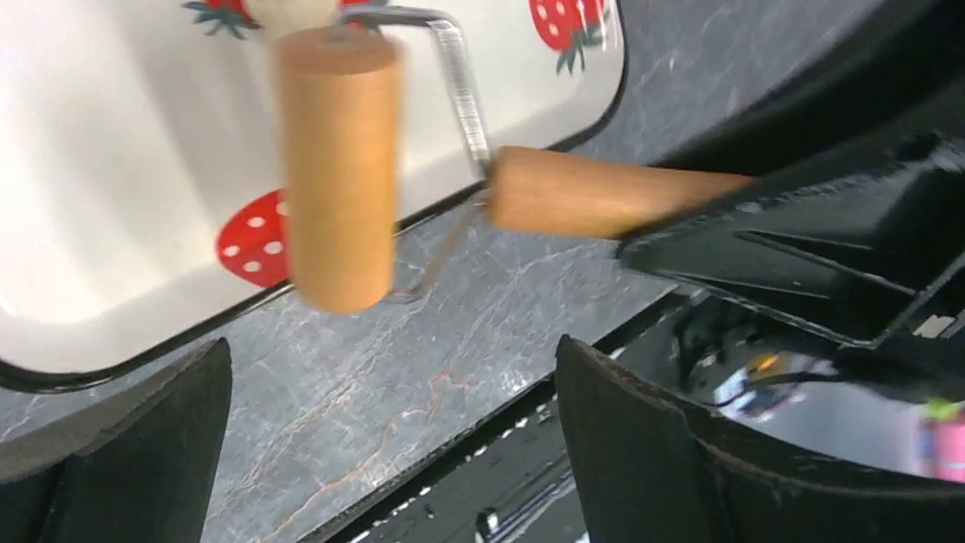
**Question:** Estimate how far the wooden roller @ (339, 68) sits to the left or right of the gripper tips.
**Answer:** 0.6 inches to the left

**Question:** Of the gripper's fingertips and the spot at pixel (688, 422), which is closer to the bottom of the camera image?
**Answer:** the spot at pixel (688, 422)

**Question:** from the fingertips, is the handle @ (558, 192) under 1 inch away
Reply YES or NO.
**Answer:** NO

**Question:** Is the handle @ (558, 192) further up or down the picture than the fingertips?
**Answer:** up

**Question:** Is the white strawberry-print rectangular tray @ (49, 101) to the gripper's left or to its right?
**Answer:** left

